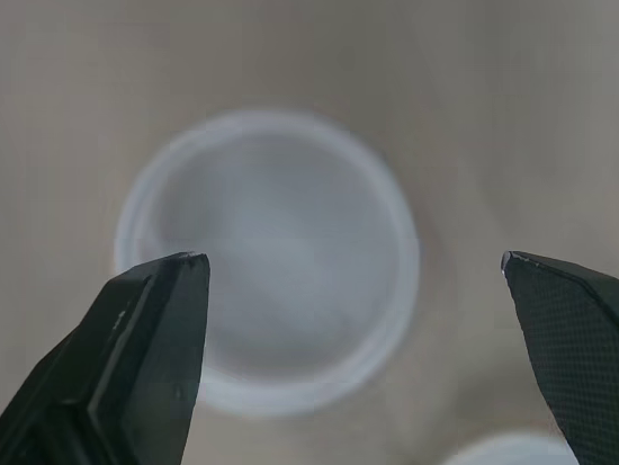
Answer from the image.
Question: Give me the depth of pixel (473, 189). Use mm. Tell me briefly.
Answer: Depth: 117 mm.

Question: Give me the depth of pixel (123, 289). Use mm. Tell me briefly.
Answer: Depth: 72 mm.

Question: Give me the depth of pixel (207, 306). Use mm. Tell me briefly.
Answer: Depth: 96 mm.

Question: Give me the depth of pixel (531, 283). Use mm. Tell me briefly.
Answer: Depth: 90 mm.

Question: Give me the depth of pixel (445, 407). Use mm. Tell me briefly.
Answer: Depth: 109 mm.

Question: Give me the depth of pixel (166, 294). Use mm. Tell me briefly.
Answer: Depth: 72 mm.

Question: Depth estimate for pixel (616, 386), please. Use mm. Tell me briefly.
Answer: Maybe 64 mm.

